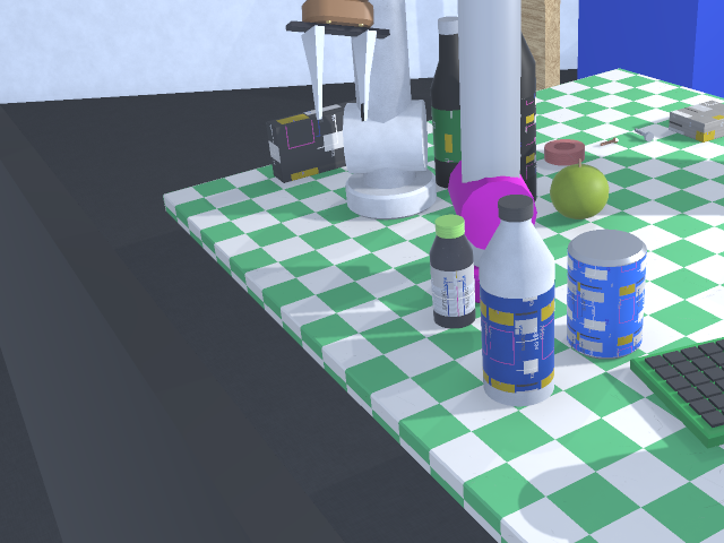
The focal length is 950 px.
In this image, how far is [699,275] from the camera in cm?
105.3

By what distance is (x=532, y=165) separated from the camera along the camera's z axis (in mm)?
1235

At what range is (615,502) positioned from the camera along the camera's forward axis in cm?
74.8

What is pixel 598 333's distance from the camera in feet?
2.98

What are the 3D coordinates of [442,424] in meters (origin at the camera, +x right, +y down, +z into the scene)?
(0.073, 0.139, 0.858)

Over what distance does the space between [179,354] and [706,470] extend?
57.5 cm

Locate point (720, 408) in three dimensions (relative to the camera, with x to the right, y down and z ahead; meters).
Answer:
(0.311, 0.119, 0.816)

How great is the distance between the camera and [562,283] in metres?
1.07

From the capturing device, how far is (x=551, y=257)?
828mm

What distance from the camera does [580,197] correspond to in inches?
45.90

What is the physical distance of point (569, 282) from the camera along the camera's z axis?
91.5 cm

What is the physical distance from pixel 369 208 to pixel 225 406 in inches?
37.92

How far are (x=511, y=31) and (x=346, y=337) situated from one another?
0.36 m

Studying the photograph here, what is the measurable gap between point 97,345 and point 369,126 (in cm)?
85.7

